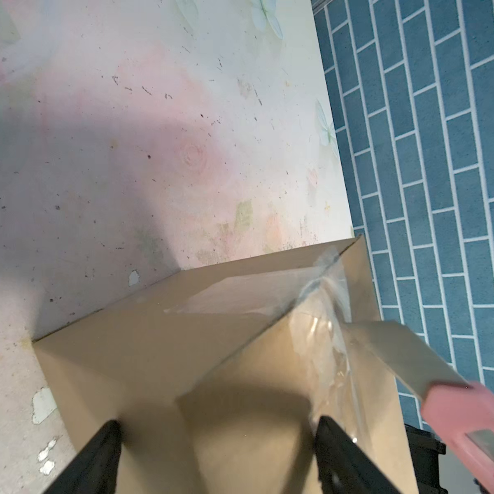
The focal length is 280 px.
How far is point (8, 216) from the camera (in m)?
0.180
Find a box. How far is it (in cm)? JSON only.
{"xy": [216, 361], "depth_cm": 7.9}
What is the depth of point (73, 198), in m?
0.209
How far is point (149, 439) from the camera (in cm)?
8.2
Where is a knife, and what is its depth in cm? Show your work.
Pixel: (483, 426)
Edges: (442, 439), (487, 388)
Size in pixels = √((487 - 442)² + (439 - 388)²) = 68 px
Physical size ≈ 2.3 cm
Depth = focal length · physical size / size in pixels = 280 · 2.3 / 68 = 9.5 cm
